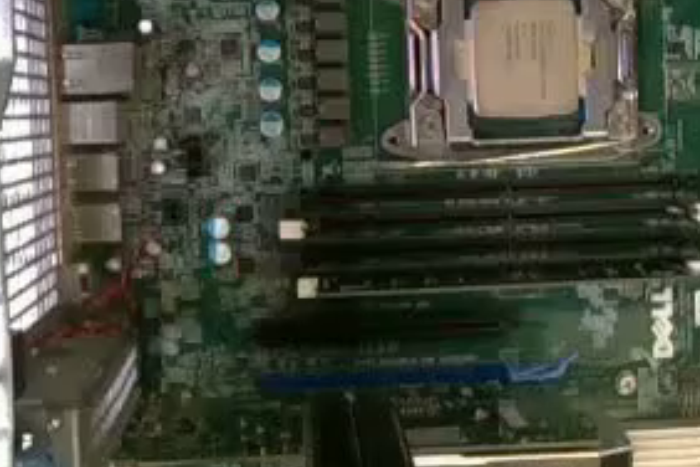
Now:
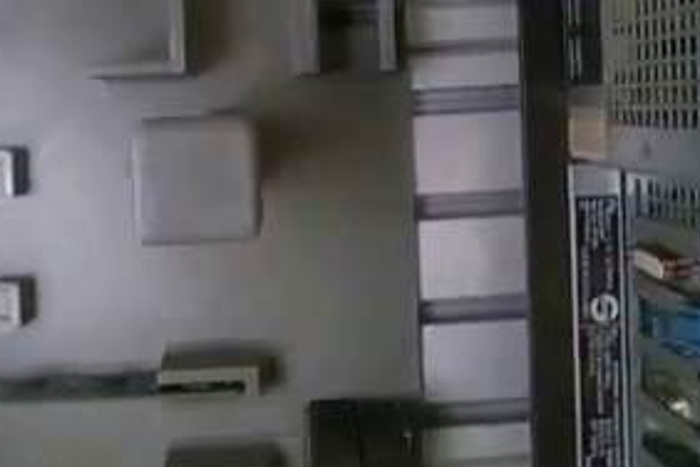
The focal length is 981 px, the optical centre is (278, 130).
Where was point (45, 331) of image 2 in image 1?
out of view
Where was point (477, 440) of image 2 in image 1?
out of view
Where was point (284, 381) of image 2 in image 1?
out of view
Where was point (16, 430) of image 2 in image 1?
out of view
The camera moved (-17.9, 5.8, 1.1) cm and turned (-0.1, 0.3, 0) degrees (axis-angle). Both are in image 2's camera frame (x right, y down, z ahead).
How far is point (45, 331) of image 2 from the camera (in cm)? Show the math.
In image 1: out of view, so can't triangulate
Estimated depth: about 35.9 cm
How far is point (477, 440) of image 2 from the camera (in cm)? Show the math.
In image 1: out of view, so can't triangulate
Estimated depth: about 36.6 cm
